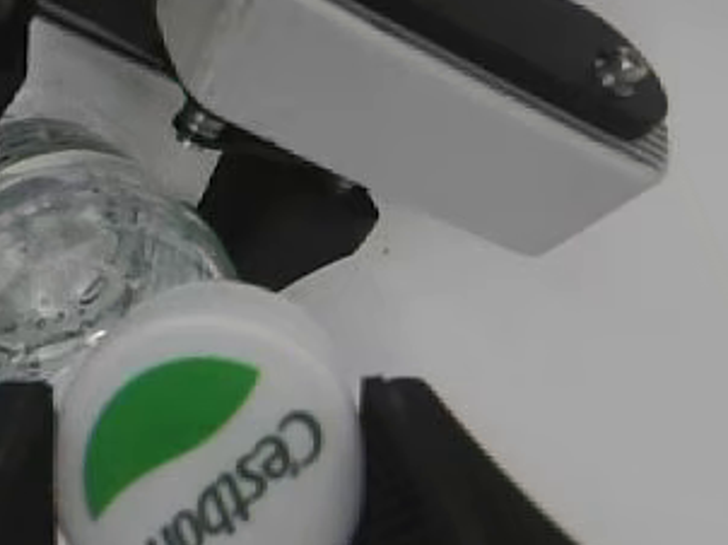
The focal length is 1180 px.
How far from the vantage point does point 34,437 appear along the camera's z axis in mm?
105

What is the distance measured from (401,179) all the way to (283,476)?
0.197 ft

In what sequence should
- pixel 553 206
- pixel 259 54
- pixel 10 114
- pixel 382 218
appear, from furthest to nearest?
pixel 382 218, pixel 10 114, pixel 553 206, pixel 259 54

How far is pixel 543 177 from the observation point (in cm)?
15.8

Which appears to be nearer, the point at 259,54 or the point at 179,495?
the point at 179,495

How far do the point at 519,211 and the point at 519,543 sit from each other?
79mm

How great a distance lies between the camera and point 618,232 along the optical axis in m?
0.360

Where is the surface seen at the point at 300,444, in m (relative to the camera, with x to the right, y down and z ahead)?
(-0.006, 0.015, 0.106)

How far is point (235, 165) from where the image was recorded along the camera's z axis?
24.6 cm

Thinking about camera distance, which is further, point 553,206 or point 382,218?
point 382,218

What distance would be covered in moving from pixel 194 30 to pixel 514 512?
0.075 m

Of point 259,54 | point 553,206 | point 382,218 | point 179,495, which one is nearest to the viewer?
point 179,495

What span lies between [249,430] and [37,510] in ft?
0.068

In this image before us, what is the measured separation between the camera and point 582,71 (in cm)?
15.5

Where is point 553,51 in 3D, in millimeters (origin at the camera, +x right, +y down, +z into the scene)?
(24, -28, 153)

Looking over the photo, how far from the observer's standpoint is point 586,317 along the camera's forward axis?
36.2cm

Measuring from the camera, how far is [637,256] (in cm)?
36.4

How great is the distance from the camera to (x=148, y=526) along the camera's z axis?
0.107 m

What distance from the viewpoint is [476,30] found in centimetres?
14.6

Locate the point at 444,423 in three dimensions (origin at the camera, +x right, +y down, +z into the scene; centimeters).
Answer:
(0.7, 1.4, 10.9)

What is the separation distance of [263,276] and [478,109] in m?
0.098

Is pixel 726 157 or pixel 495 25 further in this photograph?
pixel 726 157
